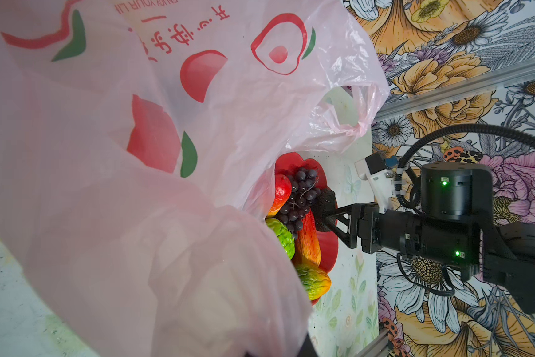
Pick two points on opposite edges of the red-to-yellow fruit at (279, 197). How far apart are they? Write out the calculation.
True span ≈ 5.7 cm
Edge pixels: (277, 212), (284, 175)
Span in pixels = √((284 - 277)² + (212 - 175)²) = 38 px
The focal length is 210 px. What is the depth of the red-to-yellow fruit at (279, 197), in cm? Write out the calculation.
Depth = focal length · true span / span in pixels = 210 · 5.7 / 38 = 31.5 cm
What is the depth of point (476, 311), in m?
0.570
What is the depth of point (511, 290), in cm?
21.9
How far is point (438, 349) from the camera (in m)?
0.609
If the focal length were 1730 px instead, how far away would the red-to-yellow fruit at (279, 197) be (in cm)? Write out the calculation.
Depth = focal length · true span / span in pixels = 1730 · 5.7 / 38 = 259.5 cm
